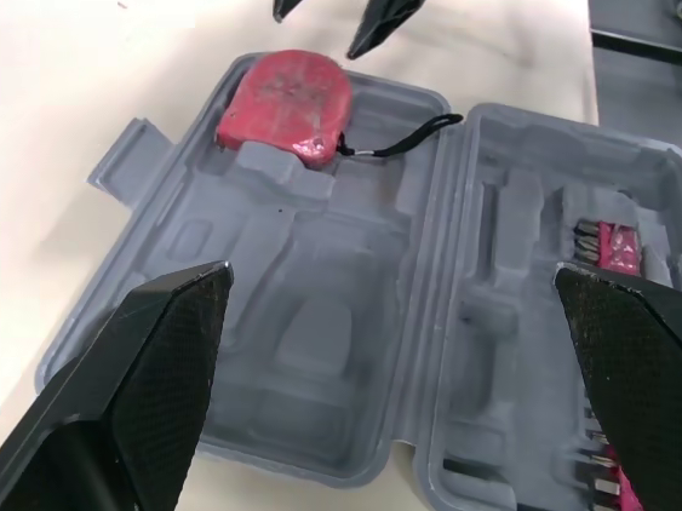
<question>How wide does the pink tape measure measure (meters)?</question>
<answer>0.060</answer>
